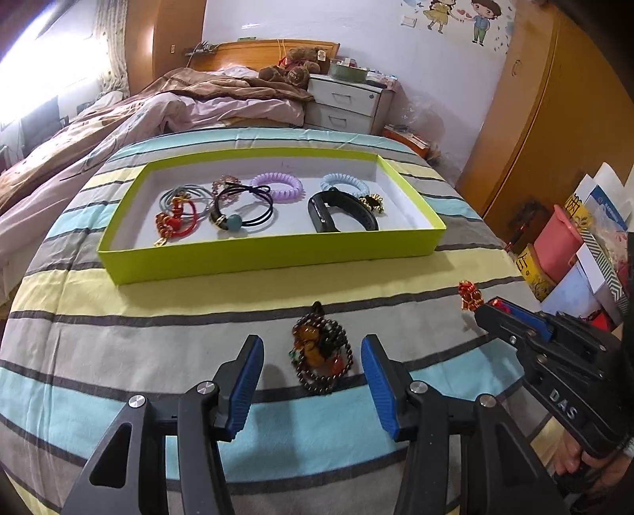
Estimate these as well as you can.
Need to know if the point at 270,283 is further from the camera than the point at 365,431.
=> yes
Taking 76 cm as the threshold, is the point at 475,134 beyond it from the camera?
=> yes
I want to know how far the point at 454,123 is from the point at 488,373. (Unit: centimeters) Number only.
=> 166.1
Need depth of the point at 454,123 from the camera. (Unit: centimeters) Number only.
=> 114.6
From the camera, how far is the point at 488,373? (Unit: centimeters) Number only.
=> 13.9
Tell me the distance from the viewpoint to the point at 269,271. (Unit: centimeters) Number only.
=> 17.2
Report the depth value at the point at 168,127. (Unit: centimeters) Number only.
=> 59.5
